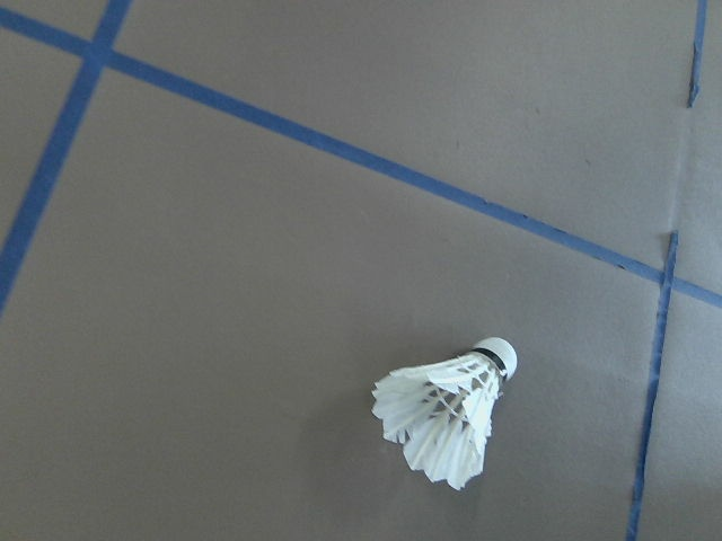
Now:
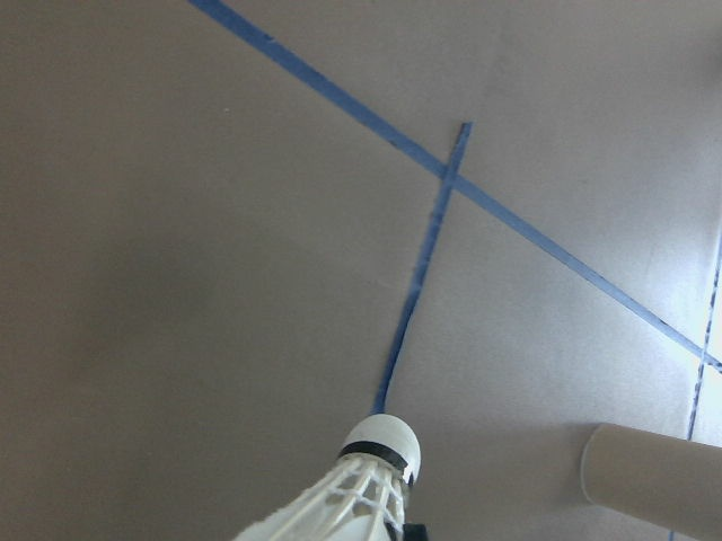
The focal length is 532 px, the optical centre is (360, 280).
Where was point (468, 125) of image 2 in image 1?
[676, 234]
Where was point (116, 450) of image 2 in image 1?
[478, 528]
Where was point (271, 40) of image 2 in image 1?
[529, 217]
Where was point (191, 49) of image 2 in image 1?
[483, 241]
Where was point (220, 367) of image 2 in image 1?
[530, 462]
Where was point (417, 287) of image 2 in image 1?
[656, 377]
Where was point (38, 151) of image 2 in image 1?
[413, 336]
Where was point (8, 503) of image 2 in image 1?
out of view
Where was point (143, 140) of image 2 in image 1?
[465, 312]
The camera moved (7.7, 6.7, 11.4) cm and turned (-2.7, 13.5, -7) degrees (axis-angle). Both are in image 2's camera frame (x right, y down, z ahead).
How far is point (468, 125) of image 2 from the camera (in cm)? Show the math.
In image 1: (676, 234)
Lens distortion: small
With the camera's turn undone = (676, 234) rotated by (2.7, -13.5, 7) degrees = (530, 242)
Parallax in y = 242 - 125 = 117 px
Pixels from centre = 242 - 280 = -38 px
Depth = (focal length * move down - pixels from centre * move ahead) / parallax = (532 * 6.7 - (-38) * 11.4) / 117 = (3564.4 - (-433.2)) / 117 = 3997.6 / 117 = 34.2 cm
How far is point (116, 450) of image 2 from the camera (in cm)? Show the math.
In image 1: (478, 528)
Lens distortion: small
With the camera's turn undone = (478, 528) rotated by (2.7, -13.5, 7) degrees = (322, 499)
Parallax in x = 322 - 116 = 206 px
Pixels from centre = 322 - 360 = -38 px
Depth = (focal length * move right - pixels from centre * move ahead) / parallax = (532 * 7.7 - (-38) * 11.4) / 206 = (4096.4 - (-433.2)) / 206 = 4529.6 / 206 = 22.0 cm
